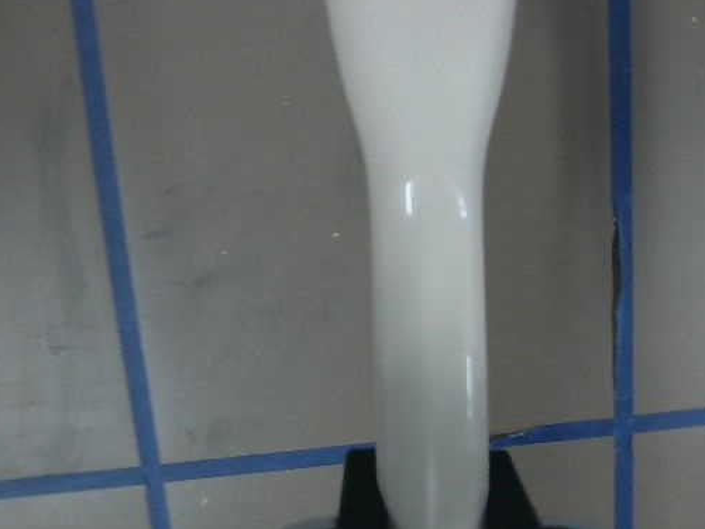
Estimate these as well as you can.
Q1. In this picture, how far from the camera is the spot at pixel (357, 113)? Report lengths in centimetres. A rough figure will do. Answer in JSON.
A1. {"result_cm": 13}

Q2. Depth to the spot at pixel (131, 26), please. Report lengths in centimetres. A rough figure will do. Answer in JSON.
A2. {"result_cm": 29}

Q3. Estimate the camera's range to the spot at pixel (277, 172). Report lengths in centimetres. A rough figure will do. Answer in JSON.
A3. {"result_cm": 30}

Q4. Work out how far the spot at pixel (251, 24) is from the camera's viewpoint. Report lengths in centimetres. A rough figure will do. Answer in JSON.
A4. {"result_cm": 29}

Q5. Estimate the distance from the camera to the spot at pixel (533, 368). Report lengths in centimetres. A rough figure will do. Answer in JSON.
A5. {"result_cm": 32}

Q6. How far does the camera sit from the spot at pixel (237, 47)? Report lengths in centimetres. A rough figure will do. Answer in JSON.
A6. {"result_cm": 29}

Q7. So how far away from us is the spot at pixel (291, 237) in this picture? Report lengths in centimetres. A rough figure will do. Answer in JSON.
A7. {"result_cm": 31}

